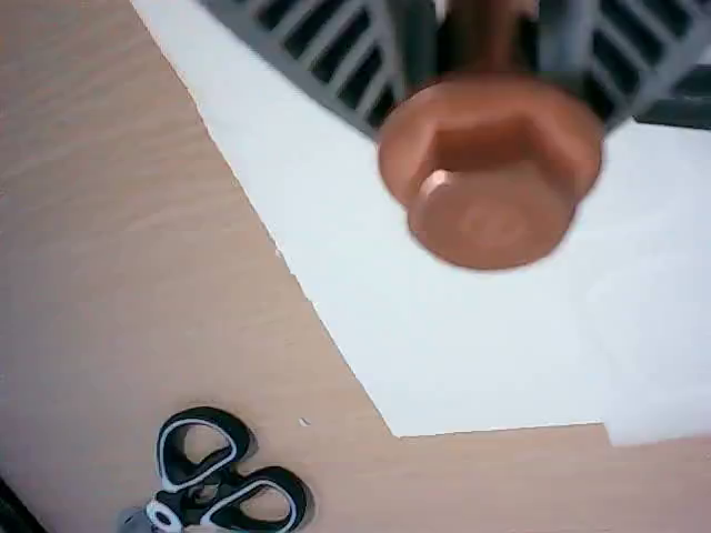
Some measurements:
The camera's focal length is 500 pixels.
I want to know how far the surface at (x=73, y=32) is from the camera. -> about 172 millimeters
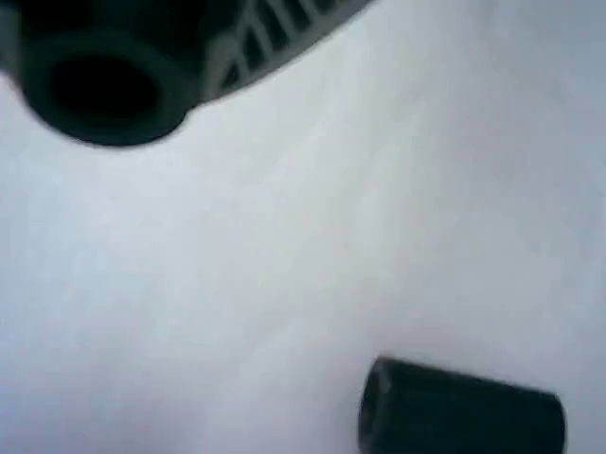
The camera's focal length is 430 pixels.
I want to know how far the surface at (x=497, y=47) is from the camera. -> about 187 millimeters
